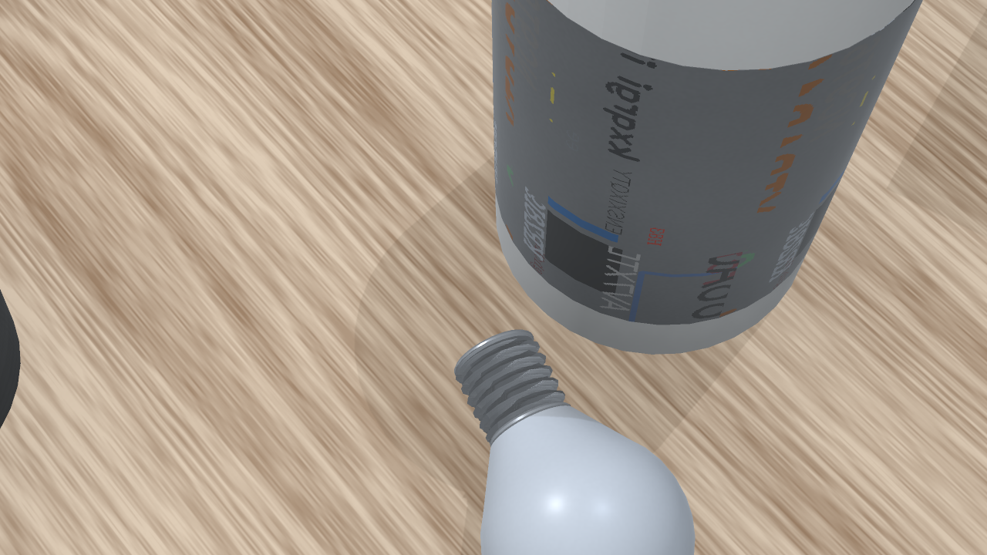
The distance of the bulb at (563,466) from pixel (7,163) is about 14.7 centimeters.
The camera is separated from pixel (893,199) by 27.9 centimeters.
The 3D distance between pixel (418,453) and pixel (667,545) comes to 6.0 centimeters.
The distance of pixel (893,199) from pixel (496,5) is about 11.6 centimeters.
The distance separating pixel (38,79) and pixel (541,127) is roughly 14.1 centimeters.
